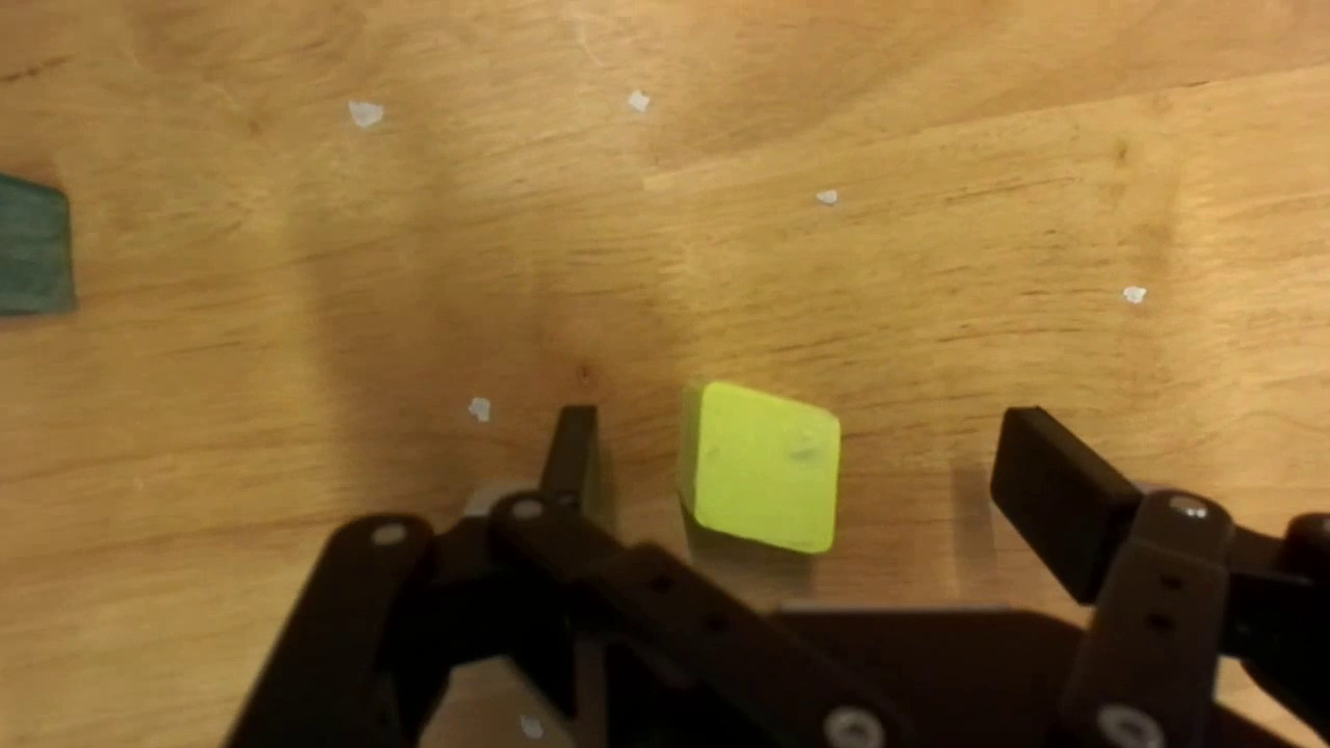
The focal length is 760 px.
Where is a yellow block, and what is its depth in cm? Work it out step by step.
Position in the image: (760, 455)
Opposite edges: (753, 540), (765, 394)
Apparent size = √((765 − 753)² + (540 − 394)²) = 146 px
Real size ≈ 3.3 cm
Depth = focal length × real size / apparent size = 760 × 3.3 / 146 = 17.2 cm
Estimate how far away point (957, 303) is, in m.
0.197
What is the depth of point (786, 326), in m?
0.194
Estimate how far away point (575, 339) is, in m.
0.191
